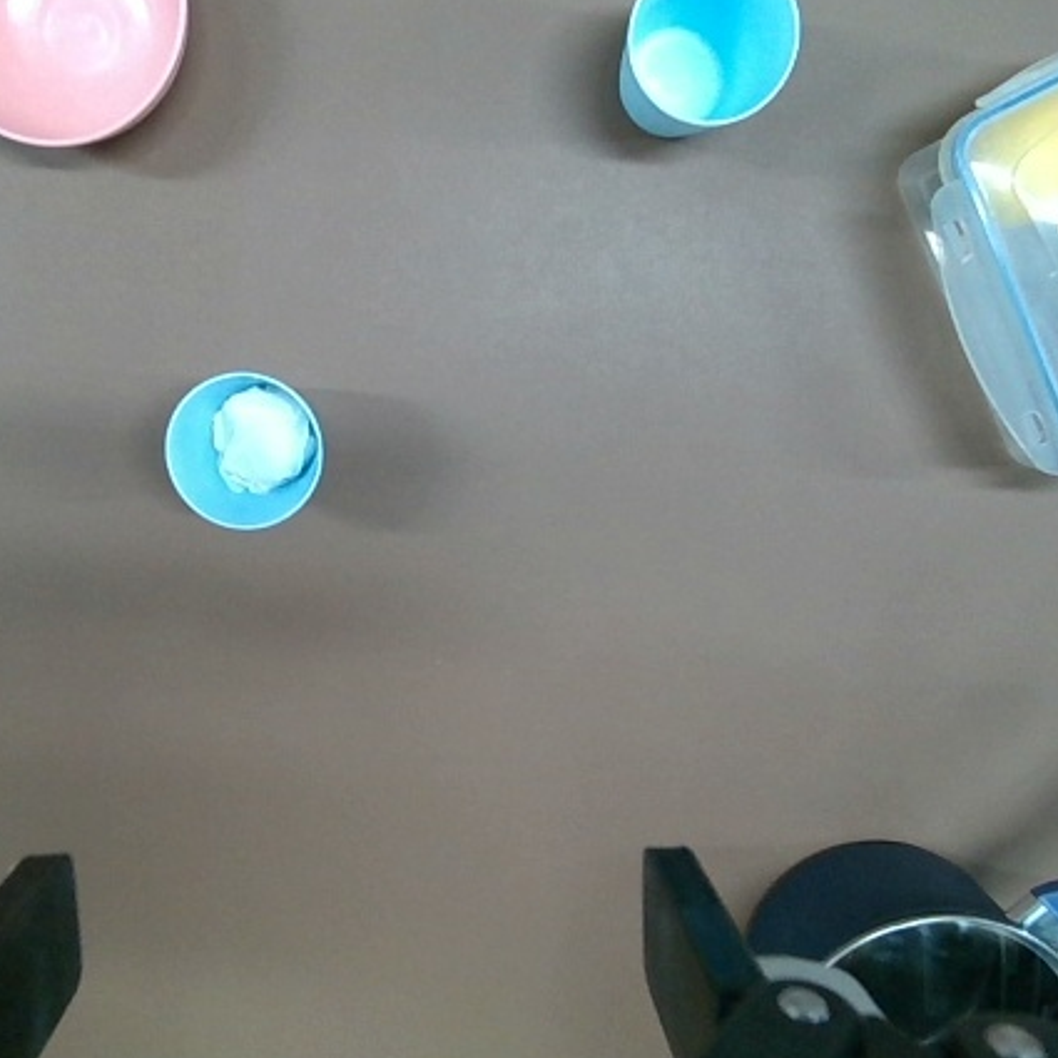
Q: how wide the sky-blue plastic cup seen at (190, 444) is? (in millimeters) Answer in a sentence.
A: The width across the sky-blue plastic cup seen at (190, 444) works out to 81mm.
